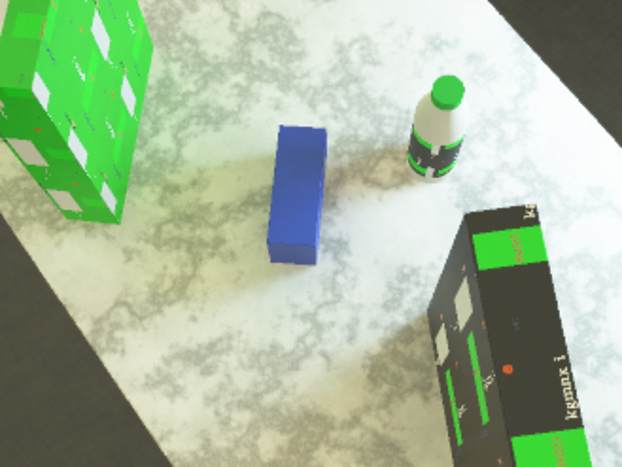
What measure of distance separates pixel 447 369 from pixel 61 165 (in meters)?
0.41

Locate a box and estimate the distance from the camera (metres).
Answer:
(59,36), 0.765 metres

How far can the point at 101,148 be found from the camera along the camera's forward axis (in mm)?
906

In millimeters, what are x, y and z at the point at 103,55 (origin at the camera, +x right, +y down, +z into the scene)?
(-197, -167, 886)

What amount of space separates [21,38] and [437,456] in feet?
1.79

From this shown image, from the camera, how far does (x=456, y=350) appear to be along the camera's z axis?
2.632 ft

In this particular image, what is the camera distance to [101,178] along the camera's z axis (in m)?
0.92

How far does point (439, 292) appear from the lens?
85.7 cm

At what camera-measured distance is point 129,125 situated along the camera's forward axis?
100.1 centimetres

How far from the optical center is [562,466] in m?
0.63

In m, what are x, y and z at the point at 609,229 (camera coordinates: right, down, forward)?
(0.314, -0.003, 0.987)

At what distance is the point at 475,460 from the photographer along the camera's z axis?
2.544ft

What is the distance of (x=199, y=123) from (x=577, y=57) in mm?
1250

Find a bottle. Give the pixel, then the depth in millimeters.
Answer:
(437, 131), 898 millimeters

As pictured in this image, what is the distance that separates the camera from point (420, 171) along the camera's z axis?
3.237ft
